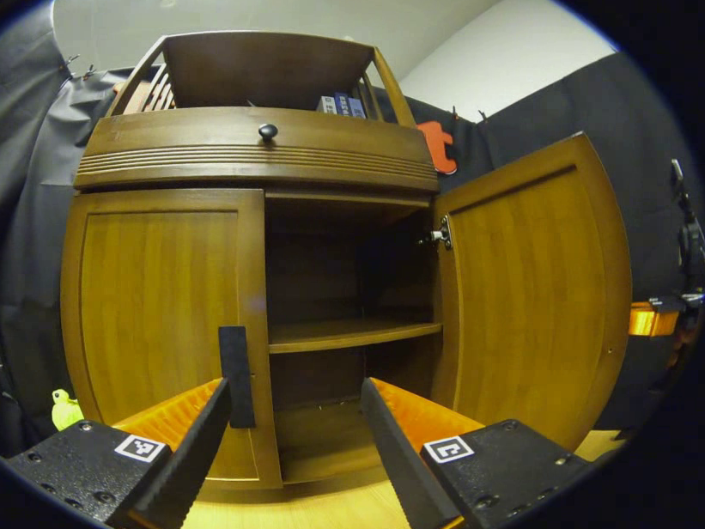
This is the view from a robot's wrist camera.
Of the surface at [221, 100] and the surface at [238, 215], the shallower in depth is the surface at [238, 215].
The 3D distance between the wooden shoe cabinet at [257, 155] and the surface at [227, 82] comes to 56.4 cm.
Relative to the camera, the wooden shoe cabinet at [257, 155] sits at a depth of 31.9 cm.
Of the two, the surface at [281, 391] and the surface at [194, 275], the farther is the surface at [281, 391].
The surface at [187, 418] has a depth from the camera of 8.6 cm.
